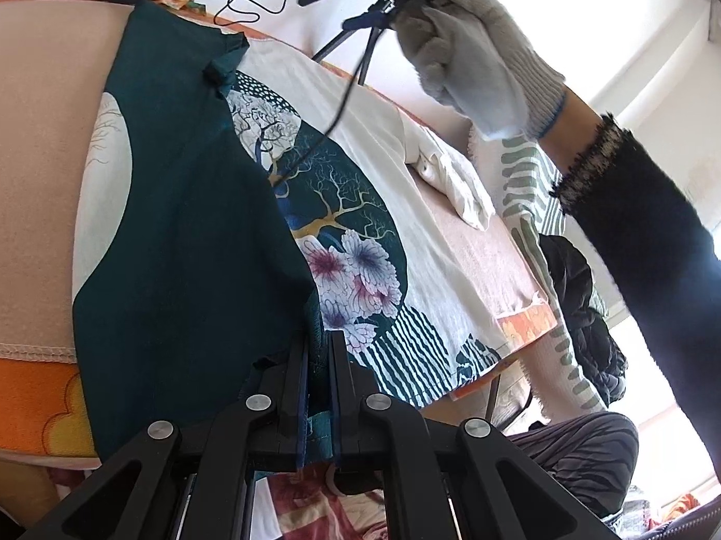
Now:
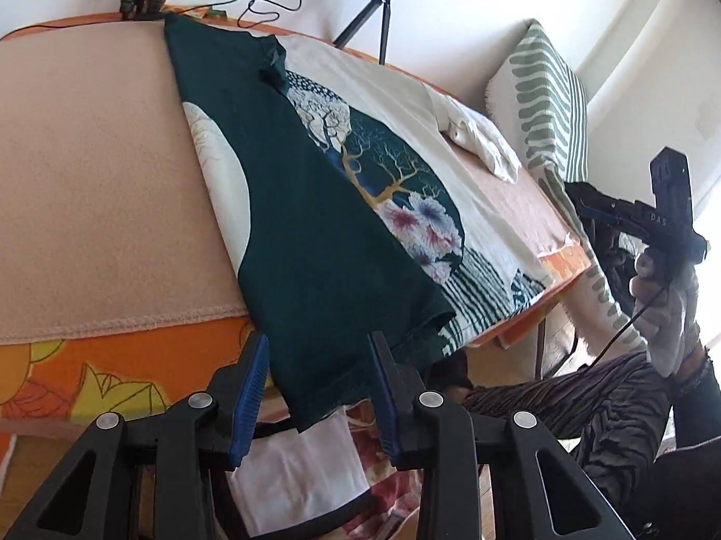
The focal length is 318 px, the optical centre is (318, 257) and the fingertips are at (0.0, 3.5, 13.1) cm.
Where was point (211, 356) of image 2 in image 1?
[33, 404]
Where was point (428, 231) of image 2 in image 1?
[356, 282]
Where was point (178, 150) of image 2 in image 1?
[74, 145]
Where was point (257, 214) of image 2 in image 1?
[122, 235]
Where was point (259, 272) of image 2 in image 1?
[99, 311]
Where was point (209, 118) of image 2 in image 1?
[120, 112]
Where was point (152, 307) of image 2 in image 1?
out of view
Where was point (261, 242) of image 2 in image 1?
[113, 272]
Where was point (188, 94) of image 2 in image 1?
[112, 83]
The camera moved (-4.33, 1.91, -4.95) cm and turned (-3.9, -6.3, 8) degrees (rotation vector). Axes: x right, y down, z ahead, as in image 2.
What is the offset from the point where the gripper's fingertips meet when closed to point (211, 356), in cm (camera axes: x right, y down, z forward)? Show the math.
In image 1: (33, 404)
Lens distortion: too large to triangulate
Estimated depth ≈ 14.0 cm
Right of the camera ≈ -5.0 cm
Down from the camera ≈ 4.7 cm
Offset = (right, down, depth) − fingertips = (-5.0, 4.7, 14.0) − (0.0, 3.5, 13.1) = (-5.0, 1.2, 0.9) cm
If I closed now, would that point be between the fingertips? no
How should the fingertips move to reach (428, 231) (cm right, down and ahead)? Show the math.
In image 1: (356, 282)
Lens distortion: too large to triangulate
Estimated depth ≈ 25.9 cm
Right of the camera ≈ 9.4 cm
Down from the camera ≈ -2.2 cm
Offset = (right, down, depth) − fingertips = (9.4, -2.2, 25.9) − (0.0, 3.5, 13.1) = (9.4, -5.7, 12.8) cm
If I closed now, would that point be between the fingertips? no
